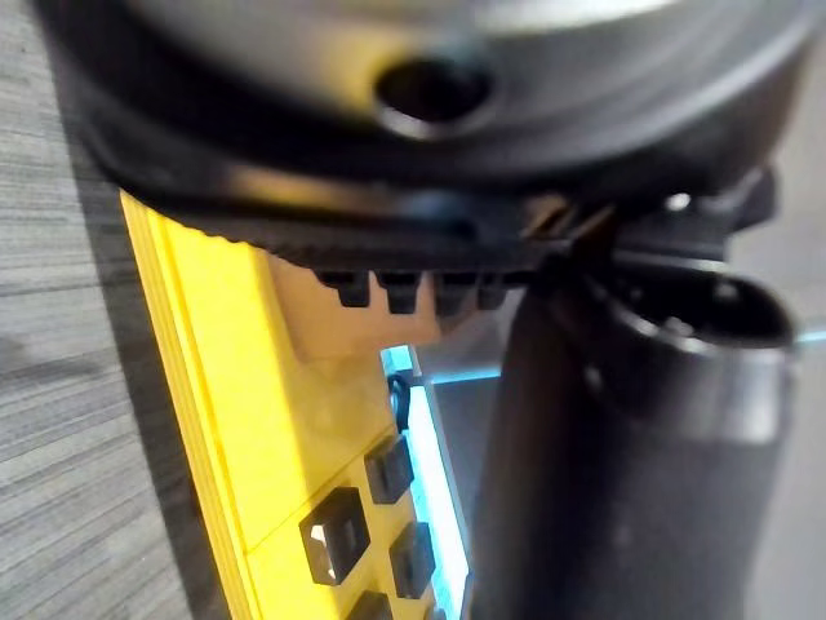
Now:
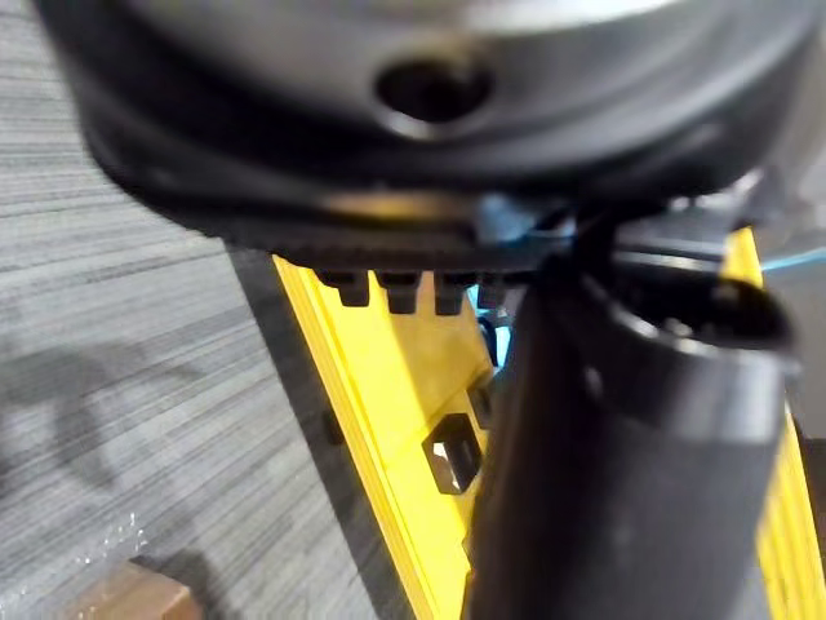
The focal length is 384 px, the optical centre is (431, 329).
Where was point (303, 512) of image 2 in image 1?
[146, 601]
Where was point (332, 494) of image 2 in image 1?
[186, 579]
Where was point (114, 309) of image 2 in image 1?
out of view
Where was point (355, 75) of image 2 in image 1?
moved
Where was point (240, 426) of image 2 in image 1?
[76, 494]
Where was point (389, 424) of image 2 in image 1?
[262, 500]
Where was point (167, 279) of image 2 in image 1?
[14, 312]
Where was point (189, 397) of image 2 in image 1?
[13, 455]
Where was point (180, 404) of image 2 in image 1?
[0, 464]
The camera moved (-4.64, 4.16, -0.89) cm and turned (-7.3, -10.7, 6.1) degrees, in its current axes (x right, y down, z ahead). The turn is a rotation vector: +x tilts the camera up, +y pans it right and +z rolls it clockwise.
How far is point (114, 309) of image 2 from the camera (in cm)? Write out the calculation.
Match in image 1: out of view, so can't triangulate
Estimated depth ~ 57.0 cm
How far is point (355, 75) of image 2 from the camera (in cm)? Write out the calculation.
Match in image 1: it moved, so can't triangulate
Estimated depth ~ 4.3 cm
